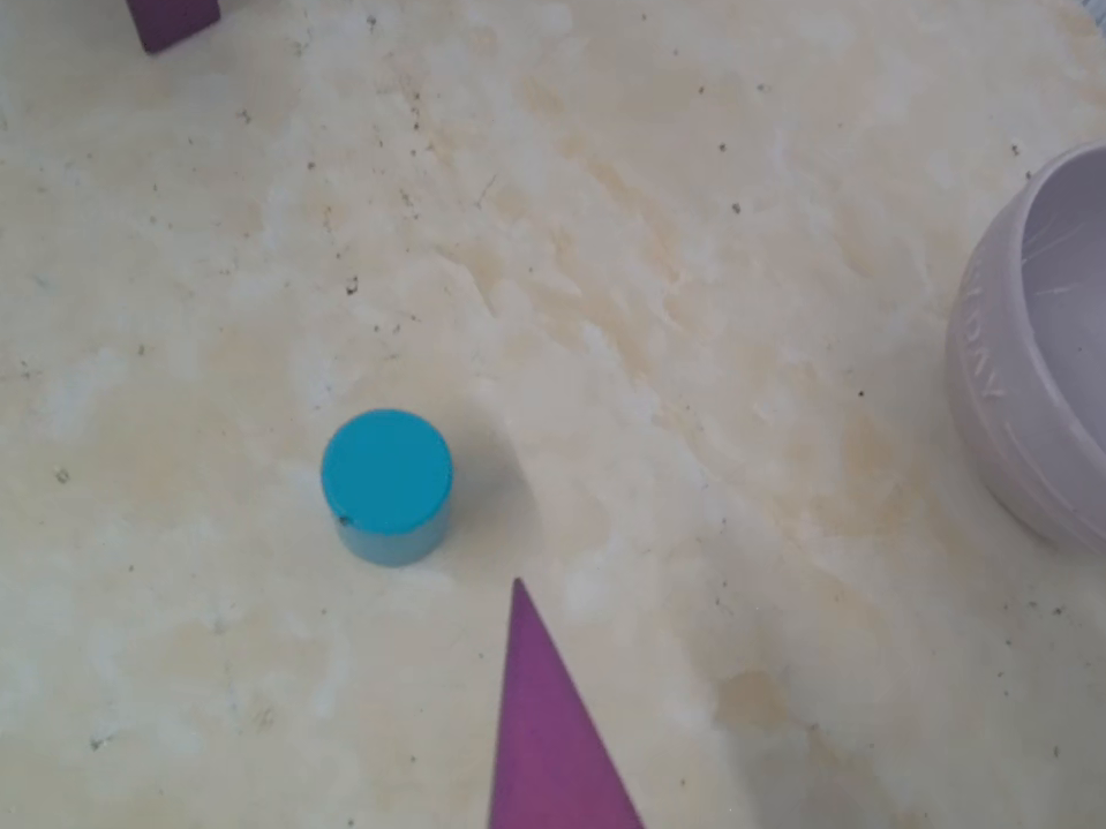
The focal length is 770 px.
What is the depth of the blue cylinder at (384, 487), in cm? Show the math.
Real size: about 2.8 cm
Endpoints: (323, 487), (451, 487)
Size in the image = 451 - 323 = 128 px
Depth = focal length * real size / size in the image = 770 * 2.8 / 128 = 16.8 cm
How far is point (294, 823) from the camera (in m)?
0.178
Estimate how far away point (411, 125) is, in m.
0.251
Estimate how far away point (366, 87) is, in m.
0.252
